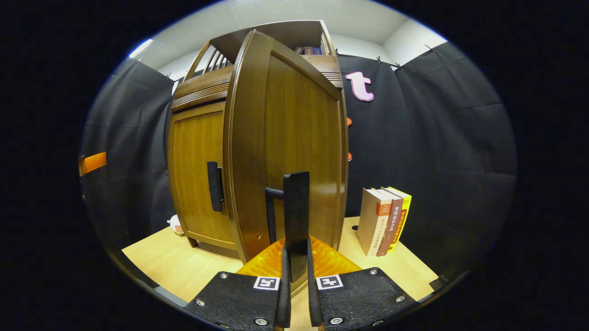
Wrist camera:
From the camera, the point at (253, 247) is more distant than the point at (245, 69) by 2.2 centimeters.
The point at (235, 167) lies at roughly 13.0 centimeters from the camera.
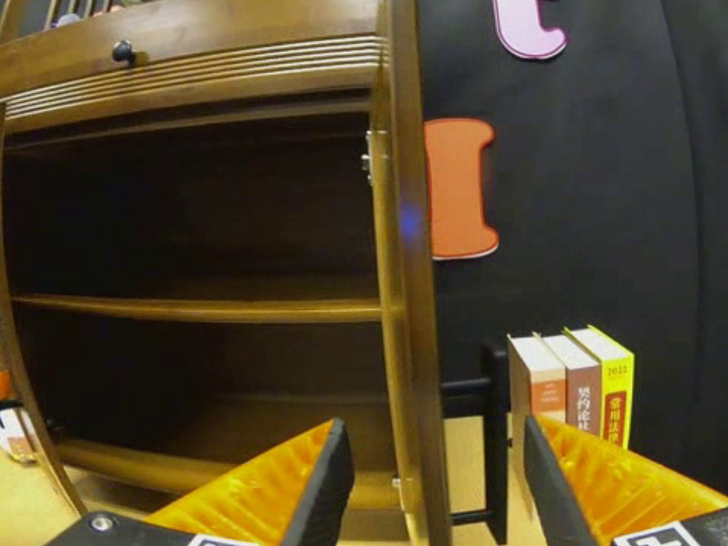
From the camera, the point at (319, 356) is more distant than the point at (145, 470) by 35.2 centimeters.
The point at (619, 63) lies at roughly 90.1 centimeters from the camera.
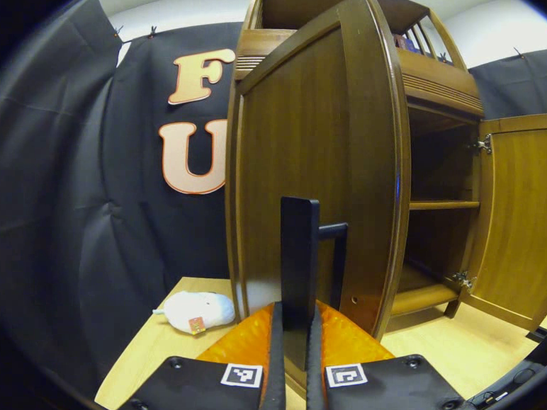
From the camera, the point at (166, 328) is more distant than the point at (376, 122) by 36.0 centimeters.
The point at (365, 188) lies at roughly 13.0 centimeters from the camera.
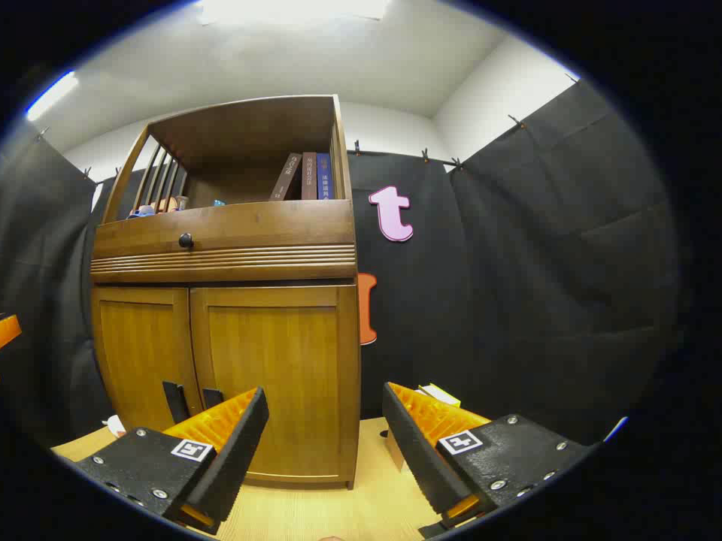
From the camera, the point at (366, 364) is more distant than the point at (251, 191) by 13.8 centimeters.
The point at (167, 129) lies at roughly 45.2 centimeters from the camera.
